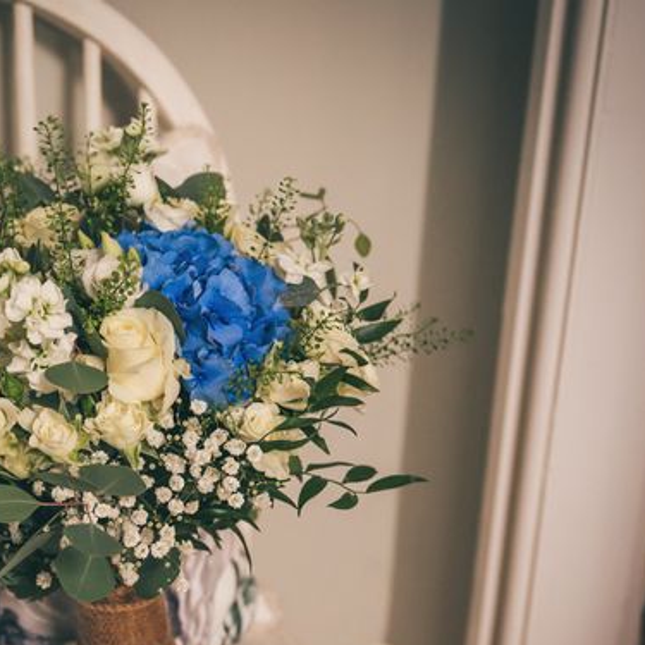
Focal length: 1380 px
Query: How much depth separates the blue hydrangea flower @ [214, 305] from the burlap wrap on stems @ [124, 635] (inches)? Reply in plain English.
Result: The distance from the camera to the burlap wrap on stems @ [124, 635] minus the distance to the blue hydrangea flower @ [214, 305] comes out to 5.6 inches.
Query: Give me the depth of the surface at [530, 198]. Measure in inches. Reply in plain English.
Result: The distance between the camera and the surface at [530, 198] comes out to 44.0 inches.
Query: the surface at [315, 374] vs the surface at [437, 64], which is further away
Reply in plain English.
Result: Of the surface at [315, 374] and the surface at [437, 64], the one sitting further away is the surface at [437, 64].
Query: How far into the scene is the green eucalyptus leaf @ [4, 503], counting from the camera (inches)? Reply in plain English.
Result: Relative to the camera, the green eucalyptus leaf @ [4, 503] sits at a depth of 29.9 inches.
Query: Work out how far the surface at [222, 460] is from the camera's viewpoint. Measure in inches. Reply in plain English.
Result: The distance between the camera and the surface at [222, 460] comes out to 31.1 inches.
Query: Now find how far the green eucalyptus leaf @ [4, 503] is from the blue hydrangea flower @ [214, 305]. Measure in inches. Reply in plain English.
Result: The blue hydrangea flower @ [214, 305] and the green eucalyptus leaf @ [4, 503] are 6.2 inches apart.
